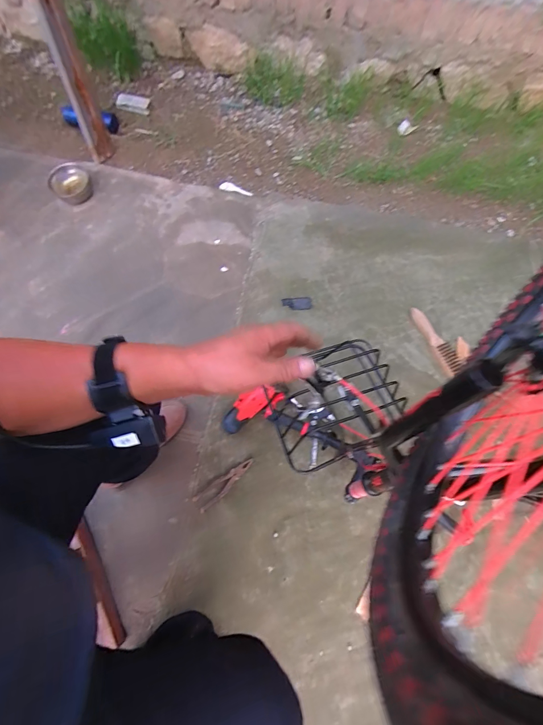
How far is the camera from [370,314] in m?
0.934

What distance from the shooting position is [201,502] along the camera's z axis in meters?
0.789

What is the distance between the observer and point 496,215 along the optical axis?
1.046m

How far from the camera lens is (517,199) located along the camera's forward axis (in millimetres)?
1043

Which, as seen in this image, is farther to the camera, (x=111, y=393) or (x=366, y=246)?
(x=366, y=246)

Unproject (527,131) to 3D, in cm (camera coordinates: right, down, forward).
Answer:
(87.0, -78.3, 109.4)

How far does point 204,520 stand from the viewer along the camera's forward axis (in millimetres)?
772

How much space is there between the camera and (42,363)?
298 millimetres

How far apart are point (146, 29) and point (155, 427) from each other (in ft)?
5.667

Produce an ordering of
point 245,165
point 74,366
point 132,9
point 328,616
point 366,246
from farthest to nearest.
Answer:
point 132,9, point 245,165, point 366,246, point 328,616, point 74,366

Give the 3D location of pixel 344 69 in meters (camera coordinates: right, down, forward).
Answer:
(0.256, -1.021, 1.123)

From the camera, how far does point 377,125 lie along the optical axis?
45.86 inches

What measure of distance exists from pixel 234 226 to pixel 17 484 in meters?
0.881

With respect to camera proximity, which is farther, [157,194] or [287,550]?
[157,194]

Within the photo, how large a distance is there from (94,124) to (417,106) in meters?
1.220

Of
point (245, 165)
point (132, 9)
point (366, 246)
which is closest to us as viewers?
point (366, 246)

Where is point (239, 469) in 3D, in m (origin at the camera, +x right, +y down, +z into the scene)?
(-0.079, 0.269, 0.806)

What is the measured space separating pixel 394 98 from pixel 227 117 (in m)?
0.613

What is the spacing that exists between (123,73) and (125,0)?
0.723 feet

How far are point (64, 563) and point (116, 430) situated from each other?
156mm

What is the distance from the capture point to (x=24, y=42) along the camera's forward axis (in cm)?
158.4

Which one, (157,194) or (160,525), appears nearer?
(160,525)

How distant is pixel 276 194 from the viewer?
1103 mm
